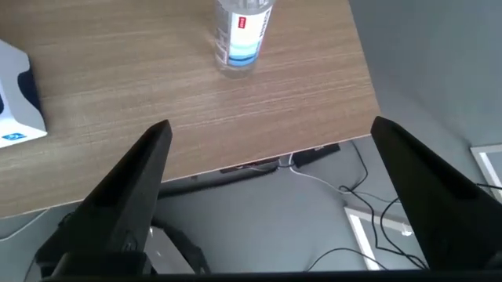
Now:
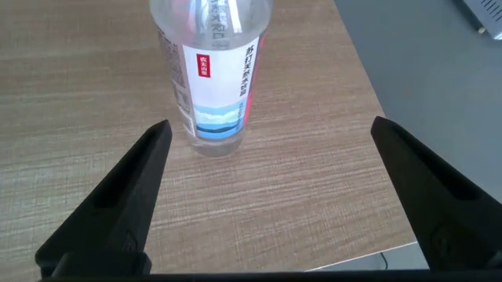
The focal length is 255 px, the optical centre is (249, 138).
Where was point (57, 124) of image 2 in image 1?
[122, 58]
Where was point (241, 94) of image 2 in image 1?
[260, 36]
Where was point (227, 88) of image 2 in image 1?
[252, 33]
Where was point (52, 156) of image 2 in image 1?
[124, 80]
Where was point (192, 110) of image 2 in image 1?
[229, 47]
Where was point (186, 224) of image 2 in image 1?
[221, 123]
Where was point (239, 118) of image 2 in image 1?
[256, 52]
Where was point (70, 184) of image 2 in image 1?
[142, 99]
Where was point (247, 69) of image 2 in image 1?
[265, 22]
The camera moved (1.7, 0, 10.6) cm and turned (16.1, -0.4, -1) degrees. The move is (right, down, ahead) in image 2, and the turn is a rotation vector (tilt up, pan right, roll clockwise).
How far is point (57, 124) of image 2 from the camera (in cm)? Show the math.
In image 1: (122, 58)
Lens distortion: small
Corrected for the turn = (122, 58) rotated by (-16.1, 0.4, 1) degrees = (131, 130)
Shift in x = 131 - 57 = 74 px
Pixels from centre = 131 - 249 = -118 px
Depth = (focal length * move right - pixels from centre * move ahead) / shift = (255 * 1.7 - (-118) * 10.6) / 74 = (433.5 - (-1250.8)) / 74 = 1684.3 / 74 = 22.8 cm
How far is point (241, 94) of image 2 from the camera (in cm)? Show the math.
In image 1: (260, 36)
Lens distortion: small
Corrected for the turn = (260, 36) rotated by (-16.1, 0.4, 1) degrees = (262, 113)
Shift in x = 262 - 241 = 21 px
Pixels from centre = 262 - 249 = 13 px
Depth = (focal length * move right - pixels from centre * move ahead) / shift = (255 * 1.7 - 13 * 10.6) / 21 = (433.5 - 137.8) / 21 = 295.7 / 21 = 14.1 cm
